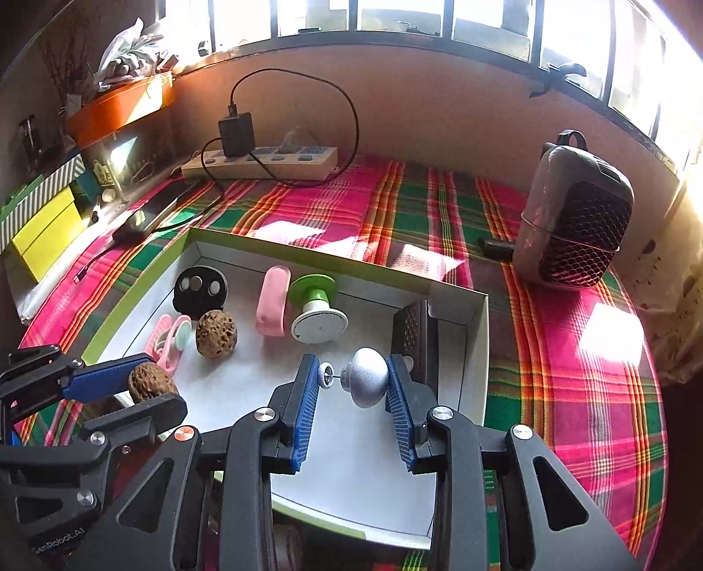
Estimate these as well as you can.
[request] Give a pixel on a small grey knob, and its distance along the optical axis in centimeters. Don't guess: give none if it isn't shown.
[reply] column 367, row 383, 10.2 centimeters
[request] Point to a black remote, then give the depth in centimeters. Don't guess: give none if it isn't shown.
[reply] column 413, row 338, 14.6 centimeters
[request] Work out how far the spot at pixel column 156, row 341 is from the camera's viewpoint. (Unit: centimeters)
[reply] about 15.0 centimeters
[request] What's the camera's distance to the spot at pixel column 231, row 158, in centimeters?
[reply] about 34.9 centimeters
